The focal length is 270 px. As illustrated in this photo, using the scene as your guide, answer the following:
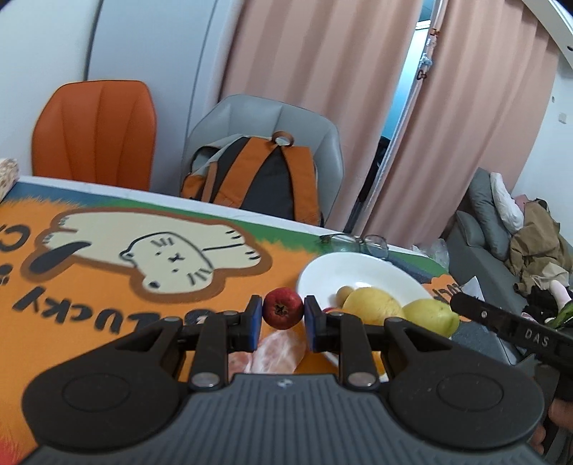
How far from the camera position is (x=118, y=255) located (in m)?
0.286

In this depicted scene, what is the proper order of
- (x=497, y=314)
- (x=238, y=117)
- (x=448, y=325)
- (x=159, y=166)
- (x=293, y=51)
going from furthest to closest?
(x=293, y=51), (x=159, y=166), (x=238, y=117), (x=448, y=325), (x=497, y=314)

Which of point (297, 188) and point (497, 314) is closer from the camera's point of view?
point (497, 314)

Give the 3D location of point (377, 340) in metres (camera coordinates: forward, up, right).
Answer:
(0.097, -0.041, 0.037)

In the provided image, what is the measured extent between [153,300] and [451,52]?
6.032 feet

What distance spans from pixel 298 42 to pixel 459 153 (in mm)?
1275

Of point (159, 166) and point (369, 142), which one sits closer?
point (159, 166)

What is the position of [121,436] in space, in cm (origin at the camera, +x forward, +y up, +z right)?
(3.5, -4.0, -3.3)

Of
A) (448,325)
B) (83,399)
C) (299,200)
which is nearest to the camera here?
(83,399)

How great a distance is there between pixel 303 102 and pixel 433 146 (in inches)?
34.69

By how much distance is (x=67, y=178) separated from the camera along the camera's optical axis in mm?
685

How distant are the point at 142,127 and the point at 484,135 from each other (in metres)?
2.080

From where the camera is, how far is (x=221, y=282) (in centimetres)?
30.6

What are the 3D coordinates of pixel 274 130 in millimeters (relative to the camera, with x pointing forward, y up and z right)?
(782, 339, -31)

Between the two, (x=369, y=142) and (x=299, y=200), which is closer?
(x=299, y=200)

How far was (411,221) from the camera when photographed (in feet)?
5.812

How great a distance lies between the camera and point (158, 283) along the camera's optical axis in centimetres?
27.5

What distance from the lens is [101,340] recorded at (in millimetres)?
193

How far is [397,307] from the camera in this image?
25.2cm

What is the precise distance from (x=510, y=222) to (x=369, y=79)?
56.51 inches

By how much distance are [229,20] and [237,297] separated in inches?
41.57

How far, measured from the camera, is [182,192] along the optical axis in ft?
2.166

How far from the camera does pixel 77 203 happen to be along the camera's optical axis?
0.338 m
